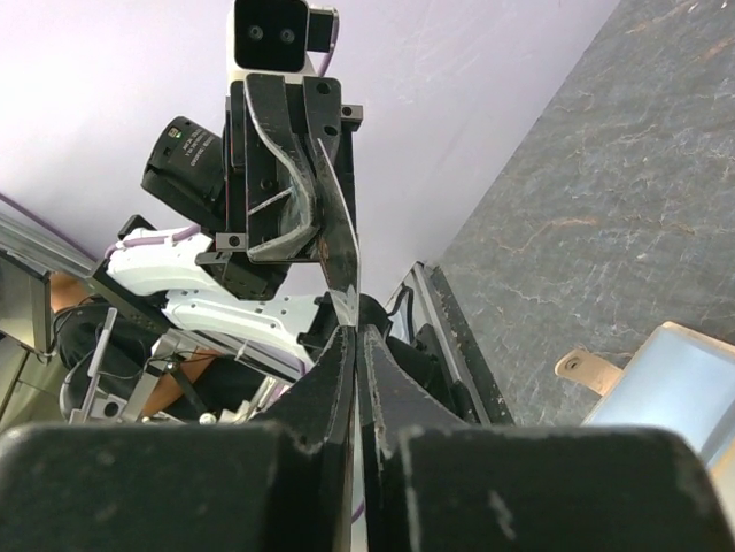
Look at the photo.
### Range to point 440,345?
Point 440,345 lies at roughly 595 millimetres from the camera.

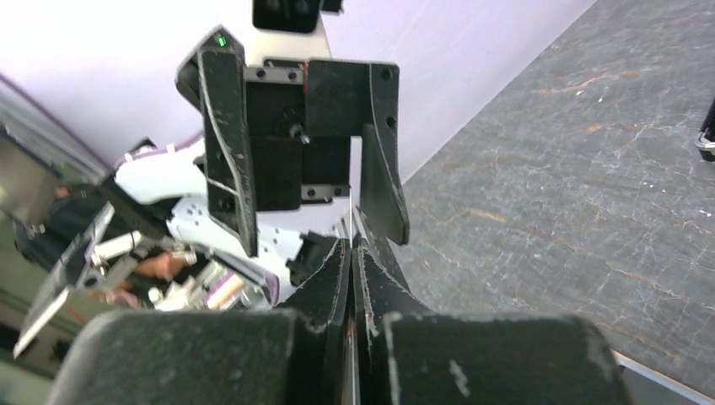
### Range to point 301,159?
Point 301,159 lies at roughly 243 millimetres from the camera.

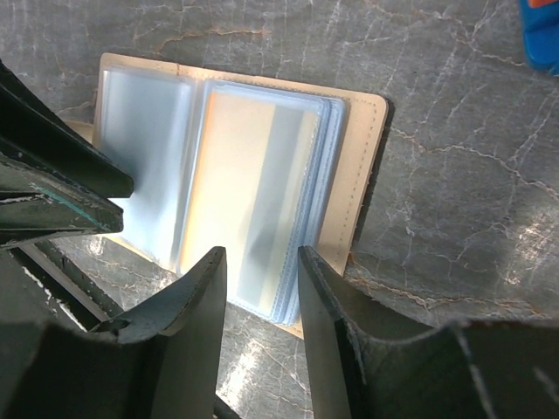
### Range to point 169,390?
Point 169,390 lies at roughly 60 millimetres from the camera.

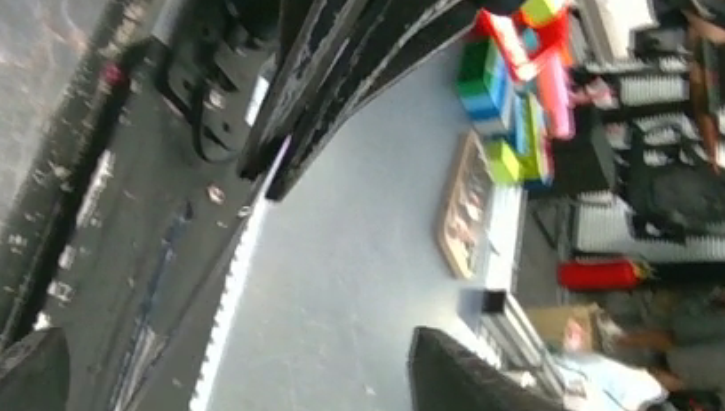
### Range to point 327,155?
Point 327,155 lies at roughly 573 millimetres from the camera.

